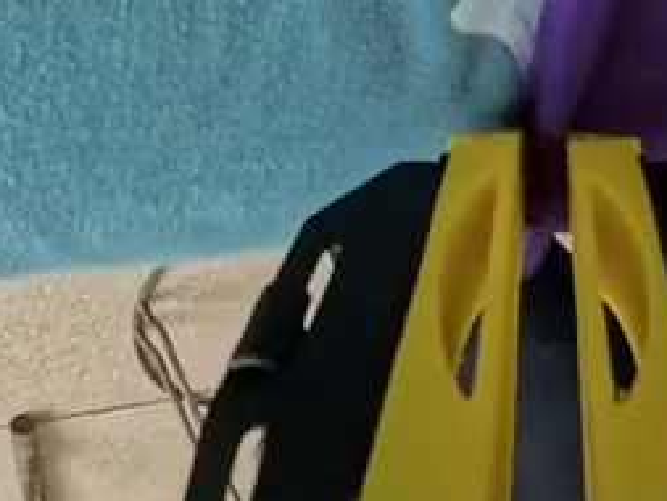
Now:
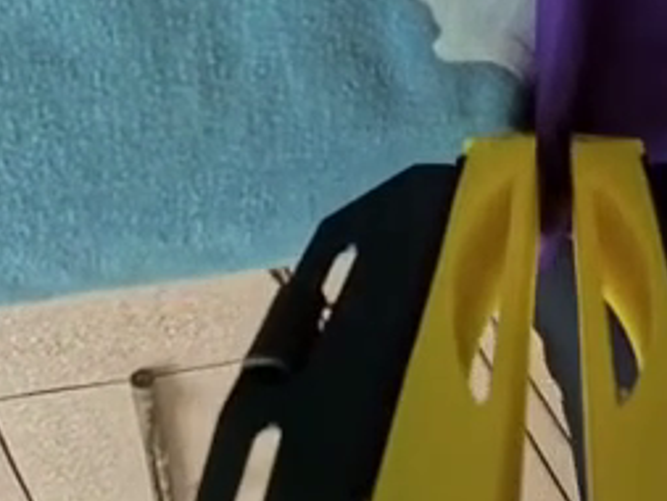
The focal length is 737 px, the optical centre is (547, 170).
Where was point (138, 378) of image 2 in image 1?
[18, 424]
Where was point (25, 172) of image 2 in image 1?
[24, 109]
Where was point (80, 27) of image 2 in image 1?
out of view
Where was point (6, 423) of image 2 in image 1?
out of view
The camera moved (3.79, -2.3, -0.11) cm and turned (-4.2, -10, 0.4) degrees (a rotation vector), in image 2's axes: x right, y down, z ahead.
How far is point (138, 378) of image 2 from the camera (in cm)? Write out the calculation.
Same point in image 1: (18, 424)
Lens distortion: too large to triangulate
Estimated depth ≈ 113.0 cm
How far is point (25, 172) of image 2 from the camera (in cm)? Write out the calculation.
Same point in image 1: (24, 109)
Lens distortion: too large to triangulate
Estimated depth ≈ 14.9 cm
